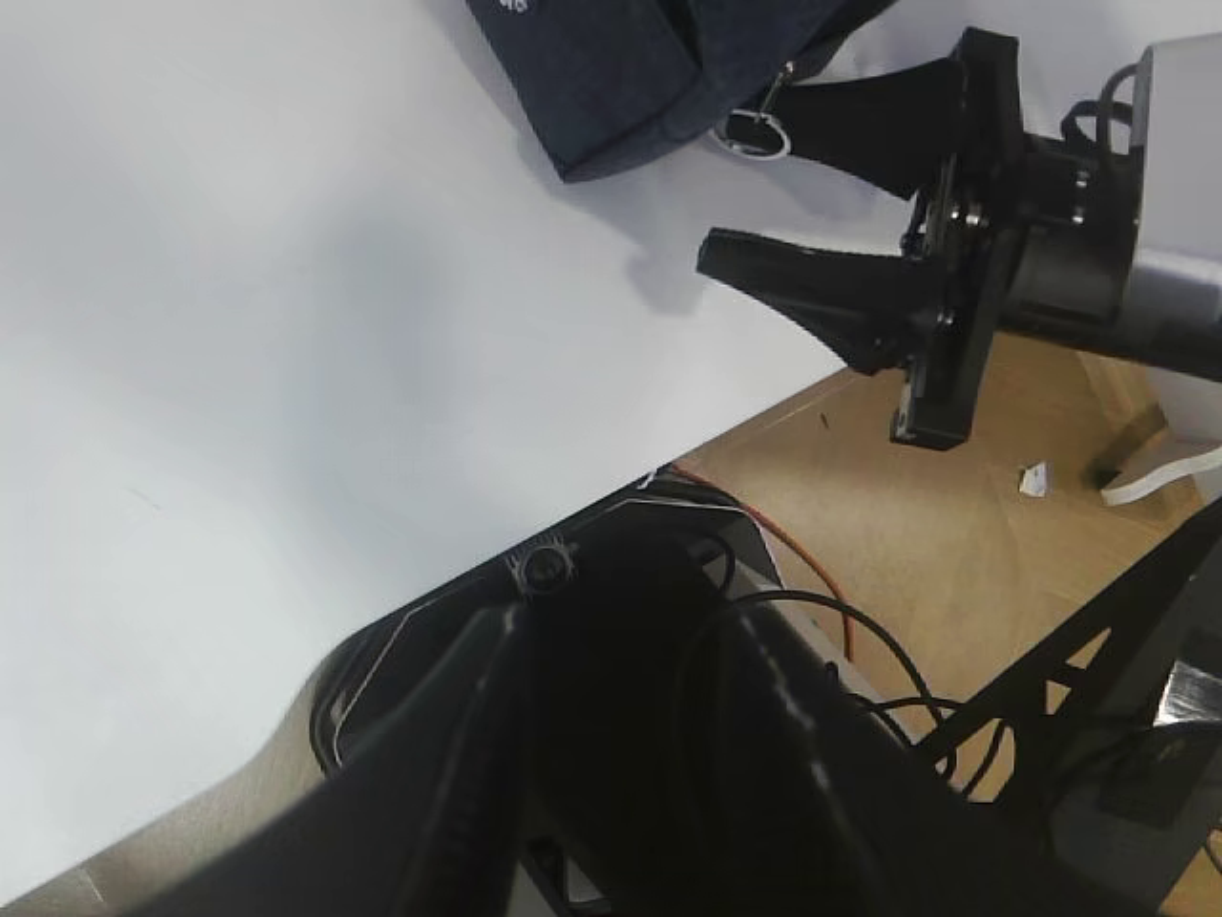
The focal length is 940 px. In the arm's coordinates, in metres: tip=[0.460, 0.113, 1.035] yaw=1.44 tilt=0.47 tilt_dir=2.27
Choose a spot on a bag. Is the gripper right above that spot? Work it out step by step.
Bag: pixel (621, 81)
Where the gripper would land: (399, 490)
Offset right in the image ≈ 0.065 m
Offset up in the image ≈ 0.143 m
Image right, in the arm's axes = (cos(yaw), sin(yaw)) = (cos(1.44), sin(1.44)) = (0.130, 0.991)
Image up, in the arm's axes = (-sin(yaw), cos(yaw)) = (-0.991, 0.130)
Move = offset right · image right + offset up · image up = 0.065 · (0.130, 0.991) + 0.143 · (-0.991, 0.130) = (-0.133, 0.083) m
New position = tip + move = (0.460, 0.113) + (-0.133, 0.083) = (0.327, 0.196) m
Length of the move = √((-0.133)² + 0.083²) = 0.157 m
Lined up (within 0.02 m)? 0.157 ≥ 0.02, so no
